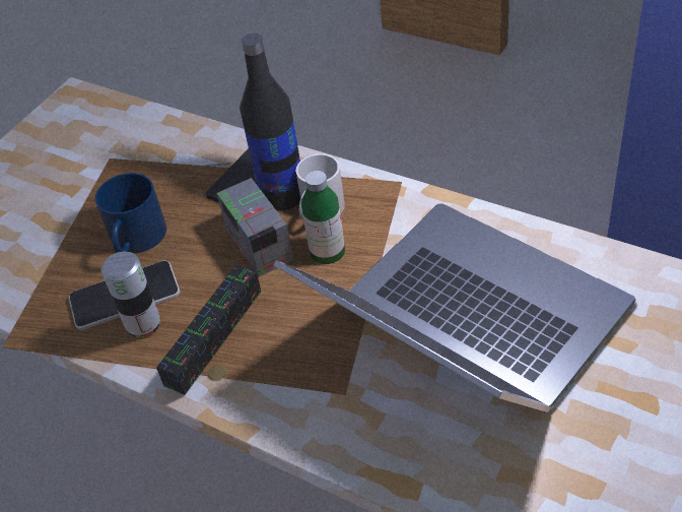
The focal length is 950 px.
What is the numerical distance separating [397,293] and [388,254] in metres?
0.077

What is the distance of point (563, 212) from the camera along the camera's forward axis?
8.567 feet

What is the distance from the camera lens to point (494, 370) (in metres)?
1.263

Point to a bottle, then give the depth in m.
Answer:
[269, 129], 1.404 m

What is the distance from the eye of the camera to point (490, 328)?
4.298 ft

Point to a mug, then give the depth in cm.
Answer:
(136, 222), 145.0 cm

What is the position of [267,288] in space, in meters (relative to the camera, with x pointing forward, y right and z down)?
(1.417, -0.110, 0.048)

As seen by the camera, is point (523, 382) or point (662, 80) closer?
point (523, 382)

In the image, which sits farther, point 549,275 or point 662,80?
point 662,80

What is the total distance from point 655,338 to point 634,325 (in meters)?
0.033

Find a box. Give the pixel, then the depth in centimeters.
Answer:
[209, 329], 131.5 centimeters

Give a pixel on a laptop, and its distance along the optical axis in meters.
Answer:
(485,307), 1.335 meters

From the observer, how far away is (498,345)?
1.288m

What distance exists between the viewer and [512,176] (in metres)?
2.729

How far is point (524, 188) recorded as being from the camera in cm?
269.1

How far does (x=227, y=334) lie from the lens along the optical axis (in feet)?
4.456

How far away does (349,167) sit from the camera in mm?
1583

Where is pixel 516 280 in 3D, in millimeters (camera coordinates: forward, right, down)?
(1364, 250, 36)

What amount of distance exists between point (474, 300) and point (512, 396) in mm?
292

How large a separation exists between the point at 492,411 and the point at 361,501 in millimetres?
207
